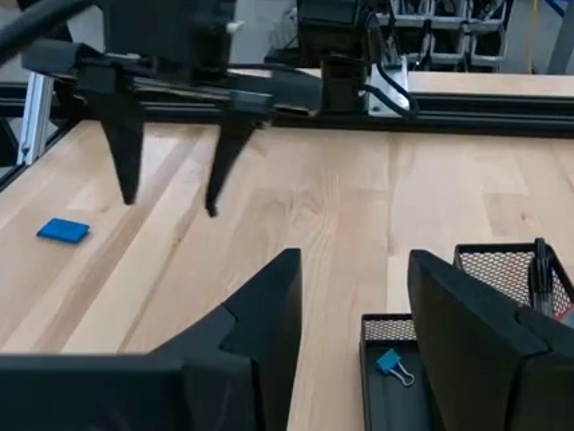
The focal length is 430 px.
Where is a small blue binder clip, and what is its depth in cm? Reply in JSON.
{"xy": [391, 368], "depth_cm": 28.9}
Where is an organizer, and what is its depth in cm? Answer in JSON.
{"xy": [399, 408], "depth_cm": 27.0}
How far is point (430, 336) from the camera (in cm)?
8.9
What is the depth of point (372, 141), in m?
0.52
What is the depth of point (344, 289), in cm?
34.7
